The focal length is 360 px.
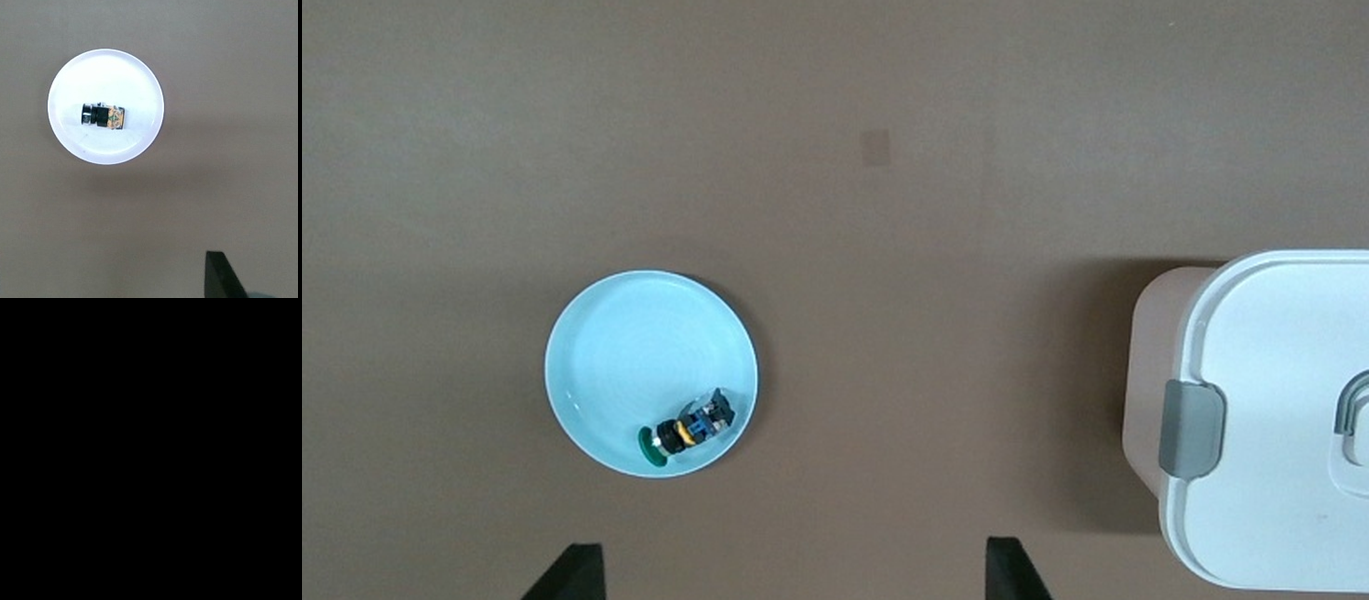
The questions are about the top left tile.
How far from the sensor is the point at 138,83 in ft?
1.876

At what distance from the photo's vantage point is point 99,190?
1.994 feet

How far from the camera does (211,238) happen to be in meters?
0.634

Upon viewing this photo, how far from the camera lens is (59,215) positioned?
61.4 cm

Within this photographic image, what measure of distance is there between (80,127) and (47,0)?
0.686ft

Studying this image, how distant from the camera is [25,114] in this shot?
1.887 ft

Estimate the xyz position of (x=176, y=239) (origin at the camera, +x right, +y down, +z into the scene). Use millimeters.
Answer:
(47, 158, 632)

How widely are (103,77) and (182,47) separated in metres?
0.135

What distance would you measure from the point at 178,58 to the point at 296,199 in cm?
31.5

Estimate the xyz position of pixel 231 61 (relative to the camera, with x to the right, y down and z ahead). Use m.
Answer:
(0.133, -0.141, 0.573)

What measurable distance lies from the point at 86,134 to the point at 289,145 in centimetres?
33.9

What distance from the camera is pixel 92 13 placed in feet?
1.789

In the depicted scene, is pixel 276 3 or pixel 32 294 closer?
pixel 276 3

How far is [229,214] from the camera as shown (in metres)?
0.627

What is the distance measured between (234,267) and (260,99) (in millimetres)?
298

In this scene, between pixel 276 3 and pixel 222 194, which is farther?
pixel 222 194

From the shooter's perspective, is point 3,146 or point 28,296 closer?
point 3,146

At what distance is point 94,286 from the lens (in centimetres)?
64.4

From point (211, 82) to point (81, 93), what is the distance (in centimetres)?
21.3

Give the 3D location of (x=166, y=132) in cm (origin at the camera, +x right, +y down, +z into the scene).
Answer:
(2.8, -2.8, 59.3)

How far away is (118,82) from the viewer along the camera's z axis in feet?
1.870
